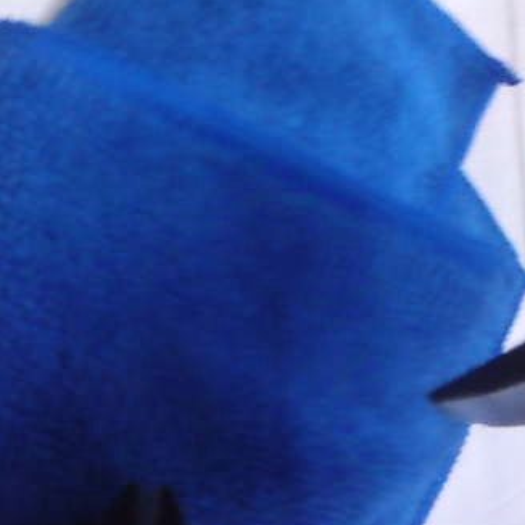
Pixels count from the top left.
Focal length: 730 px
The gripper is lined up with the blue rag once it moves 0.004 m to the right and 0.001 m up.
Depth-wise, along the approach, the blue rag lies in front of the fingers by 0.056 m.
